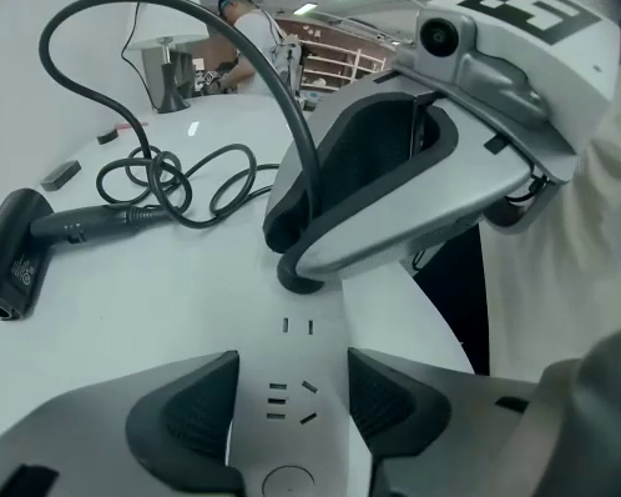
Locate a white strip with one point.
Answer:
(286, 442)

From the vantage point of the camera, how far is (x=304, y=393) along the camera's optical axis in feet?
0.222

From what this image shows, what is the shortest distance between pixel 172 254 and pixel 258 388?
0.390ft

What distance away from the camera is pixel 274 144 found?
0.279 metres

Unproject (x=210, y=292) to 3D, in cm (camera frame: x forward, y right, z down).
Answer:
(11.5, -6.8, 3.0)

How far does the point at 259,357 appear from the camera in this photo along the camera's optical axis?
74 mm

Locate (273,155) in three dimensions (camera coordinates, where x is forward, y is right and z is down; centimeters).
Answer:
(25.3, -5.1, -13.4)

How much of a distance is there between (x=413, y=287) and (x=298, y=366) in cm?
13.2

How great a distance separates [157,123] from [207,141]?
0.735ft

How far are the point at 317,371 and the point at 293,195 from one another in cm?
7.7

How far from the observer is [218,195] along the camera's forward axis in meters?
0.173

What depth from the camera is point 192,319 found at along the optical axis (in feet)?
0.331

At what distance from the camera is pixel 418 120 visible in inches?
2.91

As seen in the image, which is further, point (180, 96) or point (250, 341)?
point (180, 96)

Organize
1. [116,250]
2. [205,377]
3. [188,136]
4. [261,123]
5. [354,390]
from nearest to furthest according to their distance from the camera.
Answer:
1. [205,377]
2. [354,390]
3. [116,250]
4. [188,136]
5. [261,123]

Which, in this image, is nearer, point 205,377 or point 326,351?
point 205,377

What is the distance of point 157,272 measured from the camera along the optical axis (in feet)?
0.369

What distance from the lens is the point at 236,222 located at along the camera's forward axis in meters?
0.158
